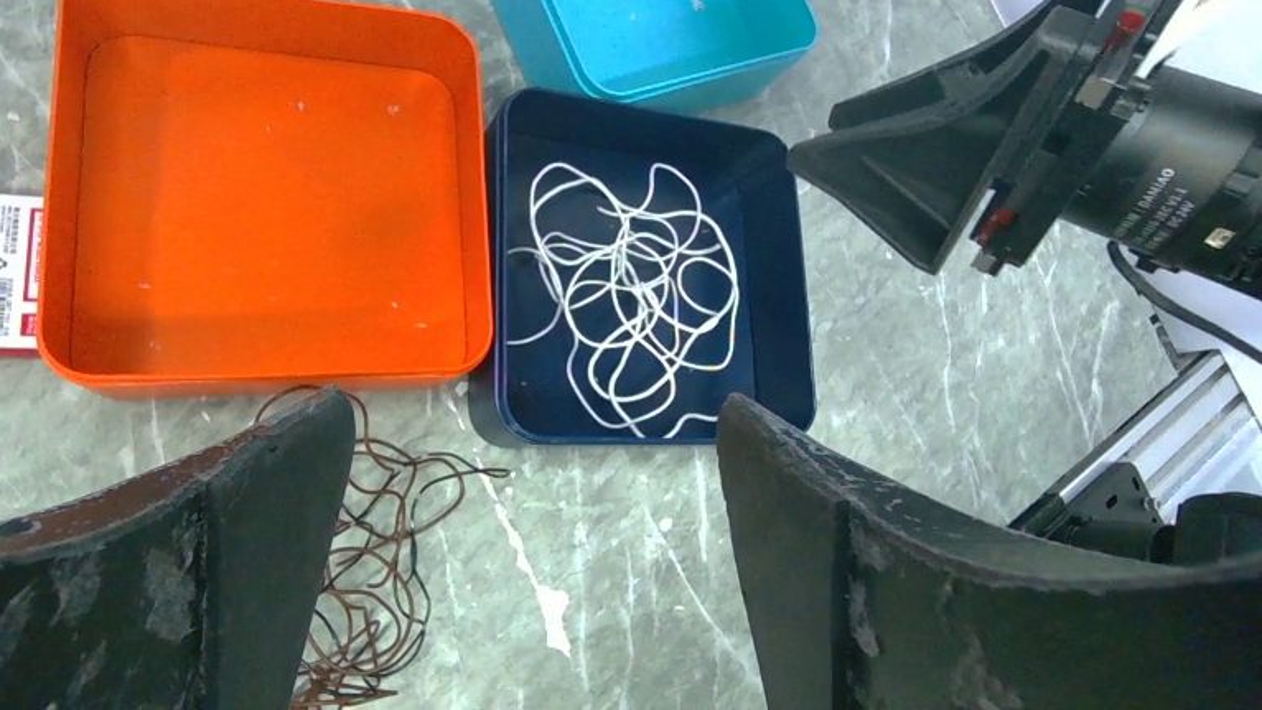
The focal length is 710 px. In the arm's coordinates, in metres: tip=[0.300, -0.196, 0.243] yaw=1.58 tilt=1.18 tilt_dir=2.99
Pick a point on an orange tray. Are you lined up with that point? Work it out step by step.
Orange tray: at (264, 261)
Spot straight below the gripper: (380, 464)
Offset right in the picture ≈ -0.065 m
Offset up in the picture ≈ 0.098 m
Picture right, in the arm's axes = (cos(yaw), sin(yaw)) = (cos(1.58), sin(1.58)) = (-0.009, 1.000)
Picture up, in the arm's axes = (-sin(yaw), cos(yaw)) = (-1.000, -0.009)
Move = offset right × picture right + offset up × picture up = -0.065 × (-0.009, 1.000) + 0.098 × (-1.000, -0.009) = (-0.097, -0.066) m
Goal = tip + move = (0.300, -0.196) + (-0.097, -0.066) = (0.203, -0.262) m
Distance to move = √((-0.097)² + (-0.066)²) = 0.117 m
Lined up (within 0.02 m)? 0.117 ≥ 0.02, so no
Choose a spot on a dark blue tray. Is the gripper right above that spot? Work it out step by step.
Dark blue tray: at (595, 134)
Spot straight below the gripper: (380, 464)
Offset right in the picture ≈ 0.106 m
Offset up in the picture ≈ 0.193 m
Picture right, in the arm's axes = (cos(yaw), sin(yaw)) = (cos(1.58), sin(1.58)) = (-0.009, 1.000)
Picture up, in the arm's axes = (-sin(yaw), cos(yaw)) = (-1.000, -0.009)
Move = offset right × picture right + offset up × picture up = 0.106 × (-0.009, 1.000) + 0.193 × (-1.000, -0.009) = (-0.194, 0.104) m
Goal = tip + move = (0.300, -0.196) + (-0.194, 0.104) = (0.106, -0.092) m
Distance to move = √((-0.194)² + 0.104²) = 0.220 m
Lined up (within 0.02 m)? 0.220 ≥ 0.02, so no
